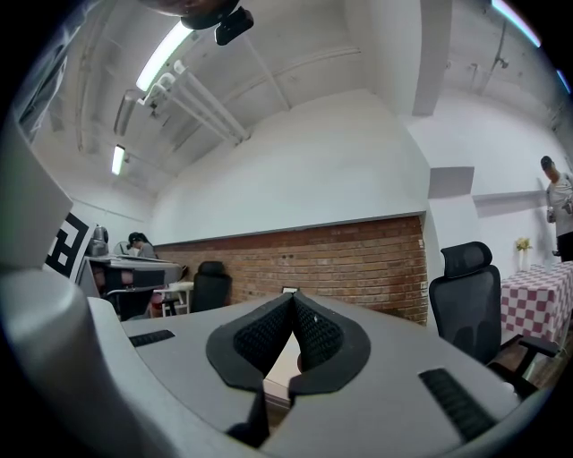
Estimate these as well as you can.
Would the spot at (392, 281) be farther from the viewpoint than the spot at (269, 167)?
No
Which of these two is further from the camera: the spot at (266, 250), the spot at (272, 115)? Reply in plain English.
Looking at the spot at (266, 250) and the spot at (272, 115), the one further back is the spot at (272, 115).
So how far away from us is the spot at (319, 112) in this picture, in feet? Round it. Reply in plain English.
As far as I can tell, the spot at (319, 112) is 4 ft from the camera.
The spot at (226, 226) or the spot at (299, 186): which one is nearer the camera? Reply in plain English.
Weighing the spot at (226, 226) against the spot at (299, 186) for camera distance, the nearer is the spot at (299, 186).
